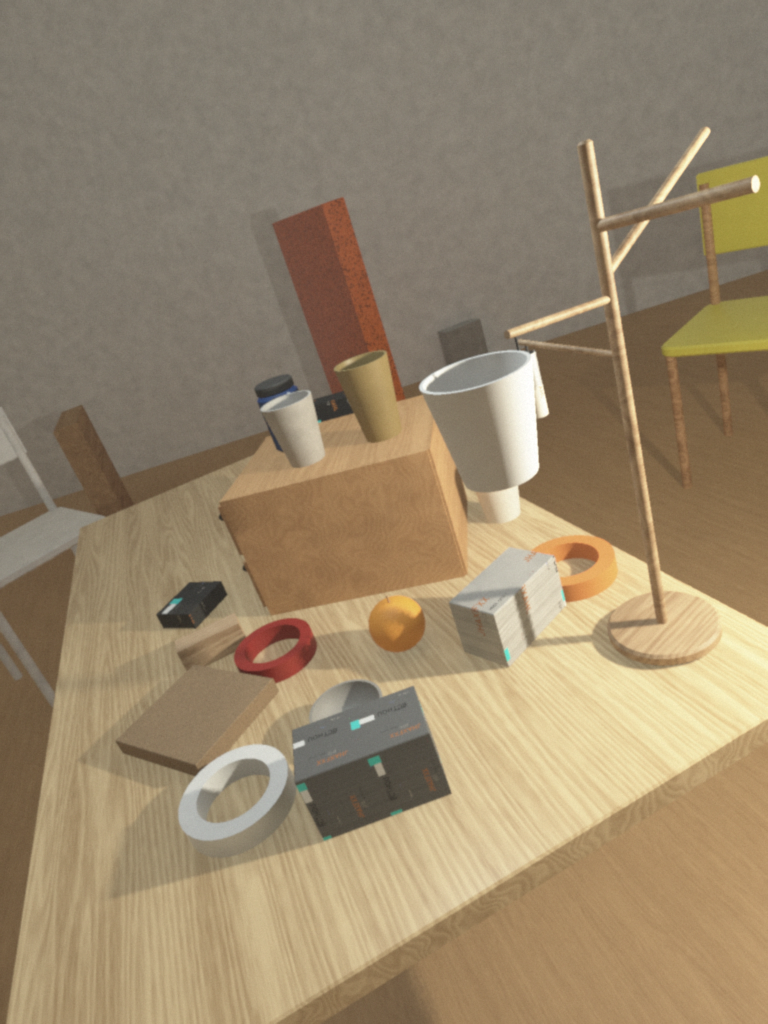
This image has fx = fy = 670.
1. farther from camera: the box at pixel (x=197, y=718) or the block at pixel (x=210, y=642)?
block
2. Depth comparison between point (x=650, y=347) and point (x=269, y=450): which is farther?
point (x=650, y=347)
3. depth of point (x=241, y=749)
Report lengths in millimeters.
705
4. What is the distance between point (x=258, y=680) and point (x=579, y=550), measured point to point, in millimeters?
432
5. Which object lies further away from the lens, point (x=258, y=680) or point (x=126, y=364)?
point (x=126, y=364)
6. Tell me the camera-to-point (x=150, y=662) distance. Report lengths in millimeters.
967
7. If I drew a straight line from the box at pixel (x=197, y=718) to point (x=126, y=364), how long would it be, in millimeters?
3714
